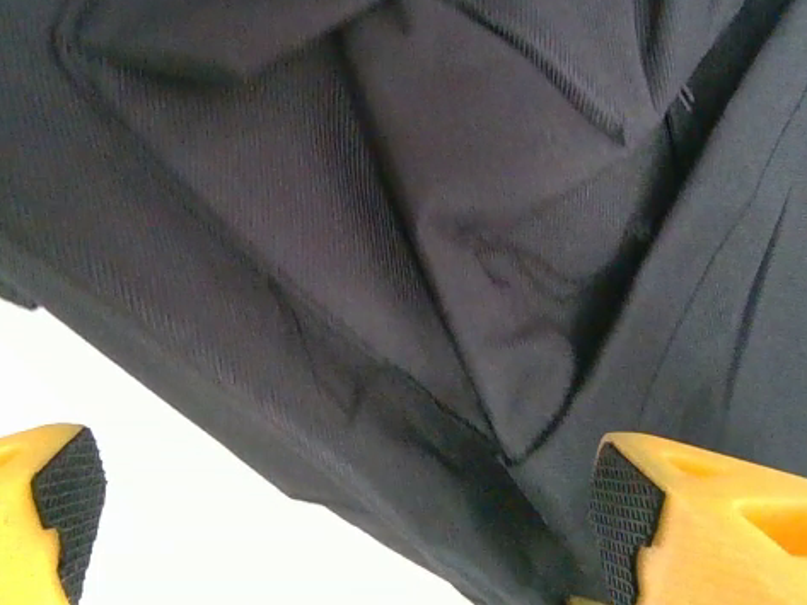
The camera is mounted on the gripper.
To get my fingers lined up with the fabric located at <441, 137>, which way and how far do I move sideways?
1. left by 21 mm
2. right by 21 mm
2
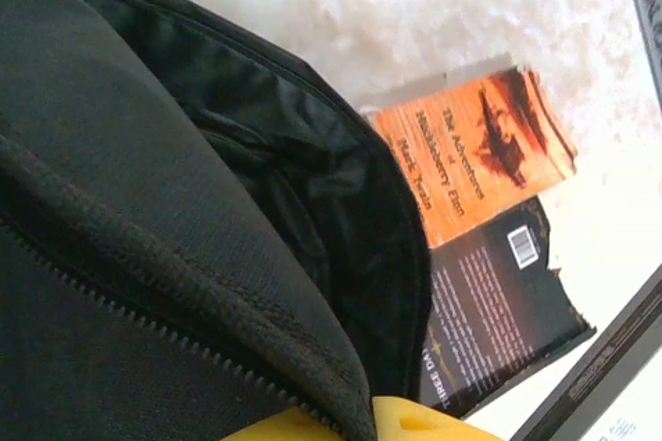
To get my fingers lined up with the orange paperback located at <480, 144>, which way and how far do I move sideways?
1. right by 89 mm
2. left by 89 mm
1
